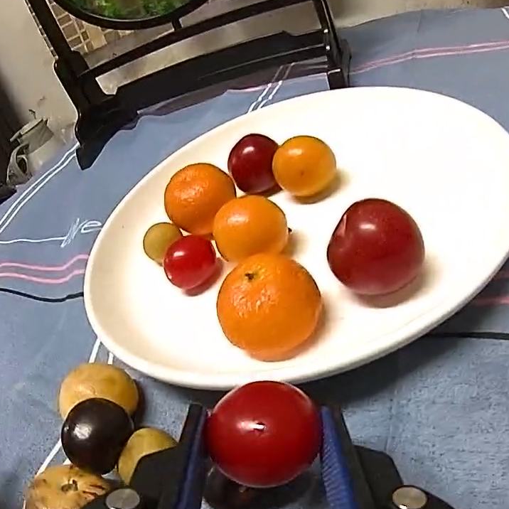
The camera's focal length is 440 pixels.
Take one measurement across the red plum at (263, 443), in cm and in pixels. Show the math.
Real size ≈ 2.9 cm
Edge pixels: (263, 381), (263, 488)
Apparent size = 488 - 381 = 107 px
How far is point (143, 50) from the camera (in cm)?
45.4
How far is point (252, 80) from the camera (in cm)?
49.9
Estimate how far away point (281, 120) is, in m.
0.32
